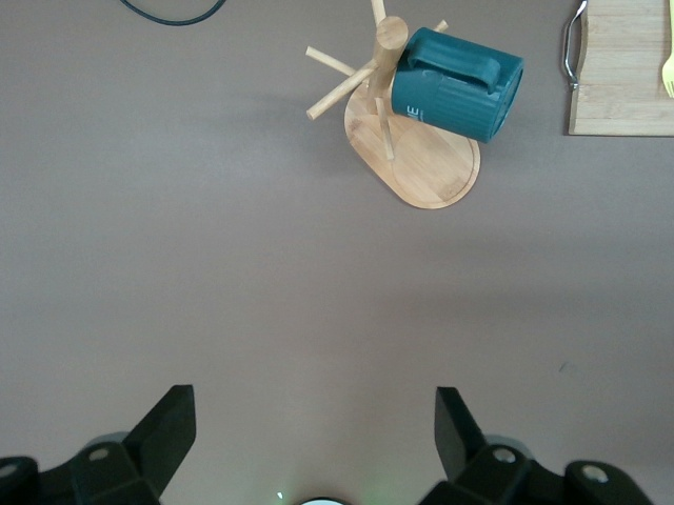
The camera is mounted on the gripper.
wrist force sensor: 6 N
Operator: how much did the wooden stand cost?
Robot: I can't tell its price from a photo.
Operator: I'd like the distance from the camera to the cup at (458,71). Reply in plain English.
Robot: Around 32.4 cm.
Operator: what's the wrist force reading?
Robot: 6 N
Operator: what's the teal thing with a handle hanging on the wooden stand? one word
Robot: Mug
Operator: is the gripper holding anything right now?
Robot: No, there's nothing between the gripper's fingers.
